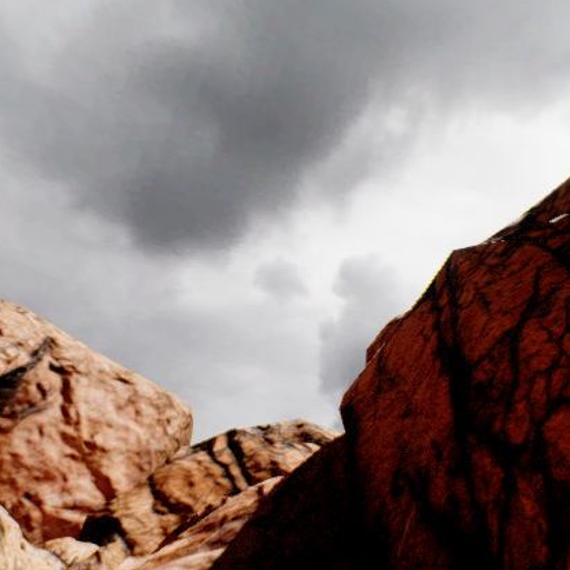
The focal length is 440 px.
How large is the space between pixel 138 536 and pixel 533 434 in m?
30.8

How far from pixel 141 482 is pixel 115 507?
9.90 ft

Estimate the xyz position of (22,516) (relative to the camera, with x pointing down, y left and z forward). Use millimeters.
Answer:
(16036, 18084, 29478)

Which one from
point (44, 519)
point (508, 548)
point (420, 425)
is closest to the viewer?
point (508, 548)

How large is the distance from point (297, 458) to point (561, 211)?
1195 inches

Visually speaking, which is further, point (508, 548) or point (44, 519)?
point (44, 519)

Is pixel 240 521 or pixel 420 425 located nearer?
pixel 420 425

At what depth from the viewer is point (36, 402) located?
33.7 metres

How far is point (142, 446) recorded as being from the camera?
37.0 metres

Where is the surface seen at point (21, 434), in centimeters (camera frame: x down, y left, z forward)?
(1114, 1960, 3203)

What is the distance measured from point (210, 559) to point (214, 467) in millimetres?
28932

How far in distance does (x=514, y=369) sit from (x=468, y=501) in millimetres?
2505

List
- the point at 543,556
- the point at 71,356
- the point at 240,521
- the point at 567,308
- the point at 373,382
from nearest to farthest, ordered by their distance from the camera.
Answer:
the point at 543,556 < the point at 567,308 < the point at 240,521 < the point at 373,382 < the point at 71,356

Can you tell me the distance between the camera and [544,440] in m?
6.72

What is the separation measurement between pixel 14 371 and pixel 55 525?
38.6 ft

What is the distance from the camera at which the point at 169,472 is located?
35717 millimetres

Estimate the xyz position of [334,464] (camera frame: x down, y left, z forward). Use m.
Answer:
(4.85, -1.33, 11.70)

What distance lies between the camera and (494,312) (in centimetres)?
945

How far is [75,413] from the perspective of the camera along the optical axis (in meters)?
34.8

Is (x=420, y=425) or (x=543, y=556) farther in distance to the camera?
(x=420, y=425)

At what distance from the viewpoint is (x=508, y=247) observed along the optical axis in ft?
35.0

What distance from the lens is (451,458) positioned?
28.2ft

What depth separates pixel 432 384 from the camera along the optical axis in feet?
34.2
